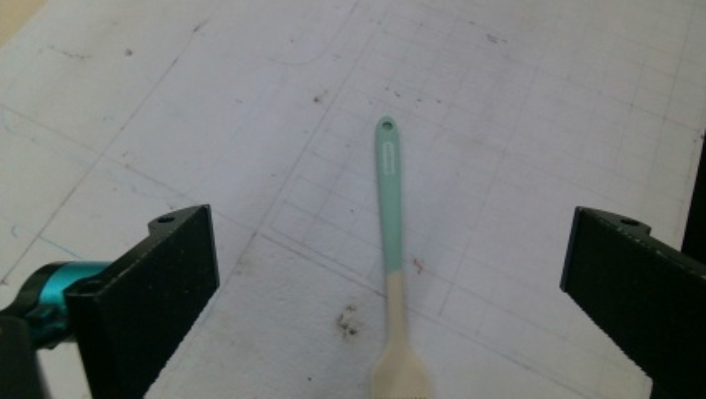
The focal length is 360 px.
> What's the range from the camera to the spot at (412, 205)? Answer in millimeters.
The camera is 239 mm from the spot at (412, 205).
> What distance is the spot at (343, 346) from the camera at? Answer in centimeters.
Estimated at 21.2 cm.
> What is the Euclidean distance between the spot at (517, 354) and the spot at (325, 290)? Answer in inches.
About 4.7 in.
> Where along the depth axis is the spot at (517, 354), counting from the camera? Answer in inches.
8.3 in.
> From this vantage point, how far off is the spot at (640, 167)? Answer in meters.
Depth: 0.247 m.
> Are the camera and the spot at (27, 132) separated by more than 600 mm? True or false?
False.
